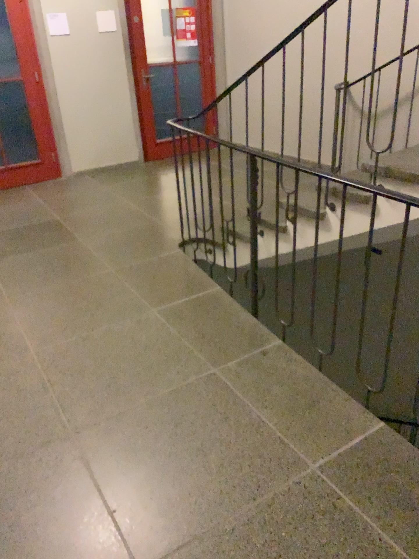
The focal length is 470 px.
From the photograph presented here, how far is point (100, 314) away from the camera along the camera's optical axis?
273 cm

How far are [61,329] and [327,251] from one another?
1.57 meters

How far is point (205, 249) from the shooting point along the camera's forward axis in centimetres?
340

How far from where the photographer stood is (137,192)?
16.0ft

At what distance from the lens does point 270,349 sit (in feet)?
7.68

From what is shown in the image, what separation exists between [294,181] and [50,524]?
1.72 metres

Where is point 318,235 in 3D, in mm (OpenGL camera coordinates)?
(661, 226, -2807)

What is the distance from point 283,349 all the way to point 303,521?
93 centimetres

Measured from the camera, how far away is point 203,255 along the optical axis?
331 cm

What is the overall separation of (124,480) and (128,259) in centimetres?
192

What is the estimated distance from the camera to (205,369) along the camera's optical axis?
2.24 m

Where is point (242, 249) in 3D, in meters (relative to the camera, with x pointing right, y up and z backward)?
(0.23, 0.17, -3.17)

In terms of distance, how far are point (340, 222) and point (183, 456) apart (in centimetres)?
114

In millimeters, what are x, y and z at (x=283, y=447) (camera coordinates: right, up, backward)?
(286, -662, -1777)

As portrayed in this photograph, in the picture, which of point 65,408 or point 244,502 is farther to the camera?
point 65,408

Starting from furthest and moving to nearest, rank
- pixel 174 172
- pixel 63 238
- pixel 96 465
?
1. pixel 63 238
2. pixel 174 172
3. pixel 96 465

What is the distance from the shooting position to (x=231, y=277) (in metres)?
2.99

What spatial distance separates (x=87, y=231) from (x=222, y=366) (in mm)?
2165

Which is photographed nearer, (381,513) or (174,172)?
(381,513)

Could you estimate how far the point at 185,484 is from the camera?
5.42 ft

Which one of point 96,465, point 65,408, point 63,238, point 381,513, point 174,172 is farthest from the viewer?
point 63,238

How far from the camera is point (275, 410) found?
1954 mm
